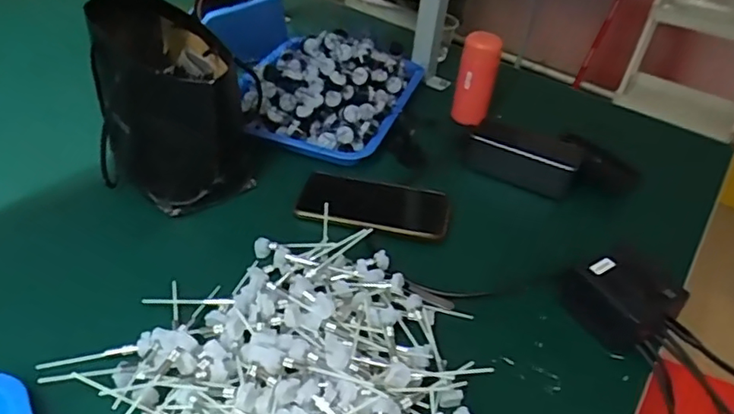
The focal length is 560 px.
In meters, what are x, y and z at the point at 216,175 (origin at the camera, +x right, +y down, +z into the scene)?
(-0.159, -0.033, 0.594)

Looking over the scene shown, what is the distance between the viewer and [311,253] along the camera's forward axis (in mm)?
546

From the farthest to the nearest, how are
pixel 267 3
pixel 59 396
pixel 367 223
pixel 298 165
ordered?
pixel 267 3, pixel 298 165, pixel 367 223, pixel 59 396

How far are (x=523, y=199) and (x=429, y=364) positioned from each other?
0.315 metres

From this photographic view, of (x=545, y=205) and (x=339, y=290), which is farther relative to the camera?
(x=545, y=205)

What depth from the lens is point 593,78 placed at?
8.225ft

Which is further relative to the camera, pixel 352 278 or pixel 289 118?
pixel 289 118

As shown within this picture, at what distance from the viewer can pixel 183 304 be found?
1.643ft

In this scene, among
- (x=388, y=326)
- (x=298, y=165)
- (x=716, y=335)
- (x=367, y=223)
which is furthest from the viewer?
(x=716, y=335)

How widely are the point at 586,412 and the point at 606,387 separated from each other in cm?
3.8

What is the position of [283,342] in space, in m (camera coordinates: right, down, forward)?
(-0.067, 0.108, 0.454)

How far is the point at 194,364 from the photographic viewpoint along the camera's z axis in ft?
1.448

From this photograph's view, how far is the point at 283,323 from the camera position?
1.531 feet

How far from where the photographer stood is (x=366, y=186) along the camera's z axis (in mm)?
671

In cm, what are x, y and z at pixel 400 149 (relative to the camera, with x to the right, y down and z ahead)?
(4.3, -7.3, 72.1)

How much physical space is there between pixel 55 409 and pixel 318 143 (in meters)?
0.393

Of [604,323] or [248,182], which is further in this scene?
[248,182]

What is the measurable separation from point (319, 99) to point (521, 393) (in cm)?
42.1

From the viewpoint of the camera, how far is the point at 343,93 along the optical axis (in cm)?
72.9

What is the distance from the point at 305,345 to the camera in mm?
433

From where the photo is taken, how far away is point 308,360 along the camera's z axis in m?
0.426

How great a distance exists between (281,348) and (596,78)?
2511 mm

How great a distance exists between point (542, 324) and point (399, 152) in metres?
0.288
